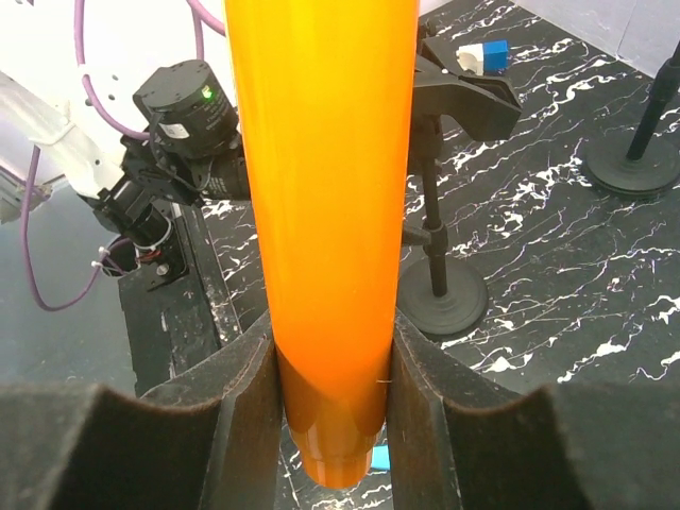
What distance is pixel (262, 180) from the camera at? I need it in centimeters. Looks like 8 cm.
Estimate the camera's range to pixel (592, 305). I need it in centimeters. I'd estimate 46 cm.
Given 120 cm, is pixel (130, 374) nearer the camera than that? yes
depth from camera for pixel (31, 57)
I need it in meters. 0.34 m from the camera.
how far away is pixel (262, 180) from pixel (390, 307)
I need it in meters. I get 0.04 m.
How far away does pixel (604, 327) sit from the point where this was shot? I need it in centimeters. Looks like 44 cm.
